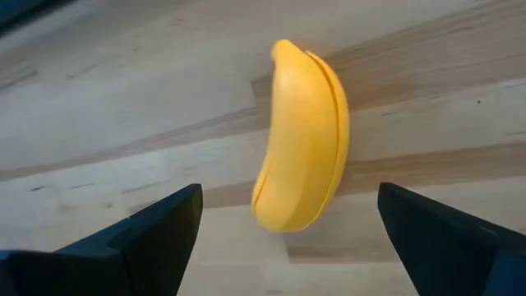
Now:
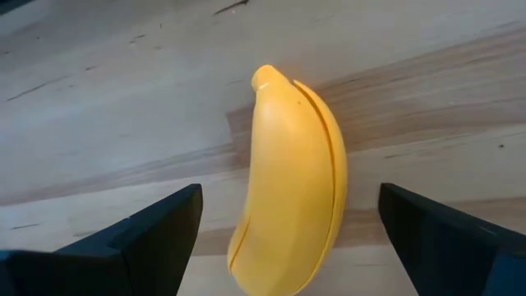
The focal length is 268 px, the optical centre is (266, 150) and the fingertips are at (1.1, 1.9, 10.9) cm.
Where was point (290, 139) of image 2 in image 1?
[302, 102]
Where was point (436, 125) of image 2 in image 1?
[424, 86]
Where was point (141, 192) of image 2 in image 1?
[178, 152]
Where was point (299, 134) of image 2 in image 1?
[309, 98]
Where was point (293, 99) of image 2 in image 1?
[305, 67]
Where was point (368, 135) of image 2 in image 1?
[369, 96]
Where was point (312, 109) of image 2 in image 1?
[322, 75]
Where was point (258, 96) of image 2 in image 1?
[276, 66]
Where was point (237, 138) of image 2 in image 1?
[260, 102]
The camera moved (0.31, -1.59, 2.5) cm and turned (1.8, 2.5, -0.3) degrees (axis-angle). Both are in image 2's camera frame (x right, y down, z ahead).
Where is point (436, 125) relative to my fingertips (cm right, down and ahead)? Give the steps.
Match in image 1: (424, 86)
Lens distortion: small
With the camera's turn undone = (424, 86) rotated by (-1.8, -2.5, 0.3) degrees = (408, 97)
Shift in x = 408 - 436 = -28 px
Pixels from centre = 408 - 266 = 142 px
Depth = (focal length * move right - pixels from centre * move ahead) / shift = (268 * 0.31 - 142 * 2.5) / (-28) = (83.08 - 355) / (-28) = -271.92 / (-28) = 9.7 cm
Right of the camera = (x - centre x) * depth / focal length = (436 - 266) * 9.7 / 268 = 6.2 cm
Down from the camera = (y - centre y) * depth / focal length = (125 - 150) * 9.7 / 268 = -0.9 cm
From the fingertips = (right, down, depth) - fingertips = (6.2, -0.9, 9.7) - (1.1, 1.9, 10.9) = (5.1, -2.8, -1.2) cm
Between the fingers? no
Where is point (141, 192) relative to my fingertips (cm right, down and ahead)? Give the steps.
Match in image 1: (178, 152)
Lens distortion: small
With the camera's turn undone = (178, 152) rotated by (-1.8, -2.5, 0.3) degrees = (165, 160)
Shift in y = 160 - 192 = -32 px
Pixels from centre = 160 - 150 = 10 px
Depth = (focal length * move down - pixels from centre * move ahead) / shift = (268 * (-1.59) - 10 * 2.5) / (-32) = (-426.12 - 25) / (-32) = -451.12 / (-32) = 14.1 cm
Right of the camera = (x - centre x) * depth / focal length = (141 - 266) * 14.1 / 268 = -6.6 cm
Down from the camera = (y - centre y) * depth / focal length = (192 - 150) * 14.1 / 268 = 2.2 cm
From the fingertips = (right, down, depth) - fingertips = (-6.6, 2.2, 14.1) - (1.1, 1.9, 10.9) = (-7.7, 0.3, 3.2) cm
Between the fingers? no
